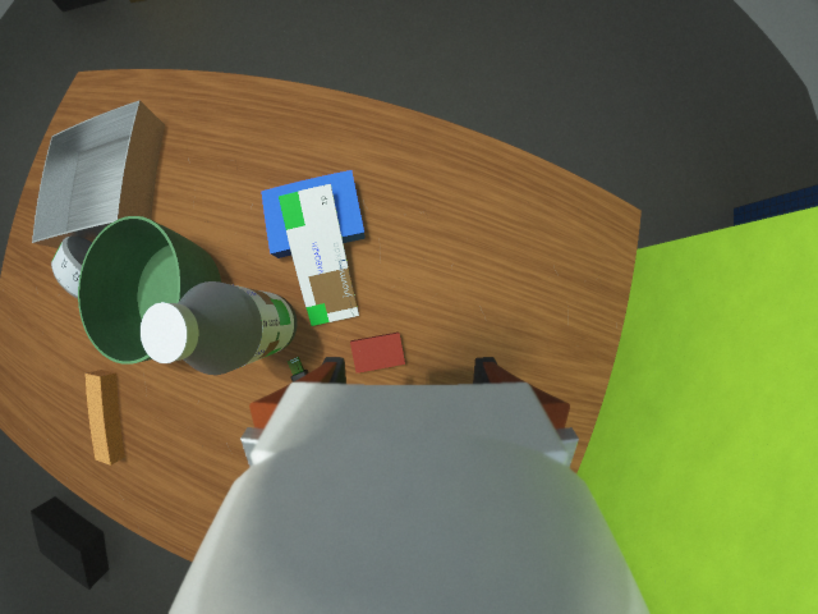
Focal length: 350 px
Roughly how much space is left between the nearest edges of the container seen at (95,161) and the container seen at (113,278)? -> 0.021 m
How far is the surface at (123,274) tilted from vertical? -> 4 degrees
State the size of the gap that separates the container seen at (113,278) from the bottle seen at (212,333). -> 0.021 m
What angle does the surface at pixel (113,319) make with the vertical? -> 3 degrees
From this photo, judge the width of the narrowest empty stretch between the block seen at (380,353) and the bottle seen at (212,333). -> 0.056 m
